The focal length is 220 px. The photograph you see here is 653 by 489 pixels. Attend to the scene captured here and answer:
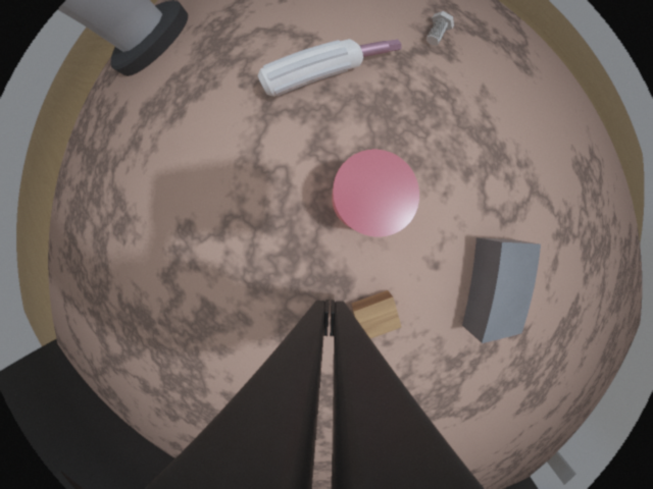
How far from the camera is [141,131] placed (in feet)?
0.378

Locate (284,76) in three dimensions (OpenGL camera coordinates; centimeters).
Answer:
(-2.3, 9.1, -9.5)

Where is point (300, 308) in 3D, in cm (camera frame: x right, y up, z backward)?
(-1.6, -3.8, -13.0)

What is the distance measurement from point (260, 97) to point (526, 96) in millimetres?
221

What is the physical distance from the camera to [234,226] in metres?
0.124

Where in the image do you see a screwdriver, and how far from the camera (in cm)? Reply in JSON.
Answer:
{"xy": [318, 63], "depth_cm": 9.4}

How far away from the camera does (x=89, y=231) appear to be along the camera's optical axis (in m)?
0.126

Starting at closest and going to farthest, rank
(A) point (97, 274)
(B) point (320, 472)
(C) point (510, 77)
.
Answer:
(C) point (510, 77), (A) point (97, 274), (B) point (320, 472)

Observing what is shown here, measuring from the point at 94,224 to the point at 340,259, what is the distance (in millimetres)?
225

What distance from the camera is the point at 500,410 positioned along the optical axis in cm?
14.7

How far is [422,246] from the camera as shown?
12.4cm

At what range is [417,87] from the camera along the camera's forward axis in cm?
11.1

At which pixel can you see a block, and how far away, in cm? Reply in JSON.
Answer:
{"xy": [378, 314], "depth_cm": 11.7}

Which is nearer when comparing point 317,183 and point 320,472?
point 317,183

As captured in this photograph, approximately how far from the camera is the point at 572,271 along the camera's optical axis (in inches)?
4.93

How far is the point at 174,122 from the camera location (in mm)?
115

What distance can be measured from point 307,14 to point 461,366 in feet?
0.981

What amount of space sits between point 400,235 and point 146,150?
7.45 inches

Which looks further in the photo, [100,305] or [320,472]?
[320,472]

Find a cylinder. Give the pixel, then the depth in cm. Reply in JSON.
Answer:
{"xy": [375, 193], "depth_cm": 8.7}

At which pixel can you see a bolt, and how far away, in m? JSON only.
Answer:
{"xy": [440, 26], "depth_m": 0.091}
